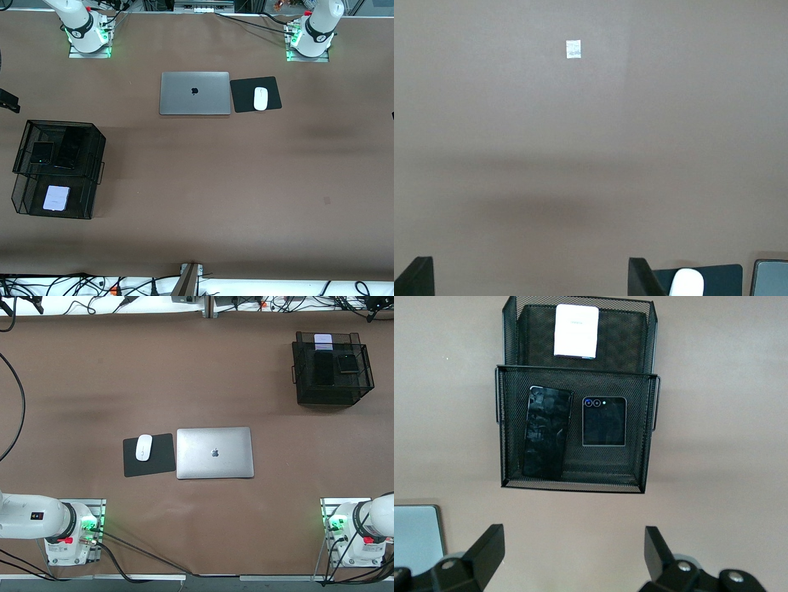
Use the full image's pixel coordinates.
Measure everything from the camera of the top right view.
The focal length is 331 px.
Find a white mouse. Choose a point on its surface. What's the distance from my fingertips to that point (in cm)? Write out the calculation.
Where the fingertips would meet: at (531, 265), depth ≈ 16.4 cm
White mouse: at (686, 281), depth ≈ 60.1 cm
Forward = object depth - fingertip depth = 60.1 - 16.4 = 43.7 cm
Right of the fingertips ≈ 25.6 cm
Down from the fingertips ≈ 19.7 cm
Straight-line distance = √(forward² + right² + down²) = √(43.7² + 25.6² + 19.7²) = 54.3 cm
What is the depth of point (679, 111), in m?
0.57
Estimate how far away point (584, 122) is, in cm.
57.1
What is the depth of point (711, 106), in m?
0.57
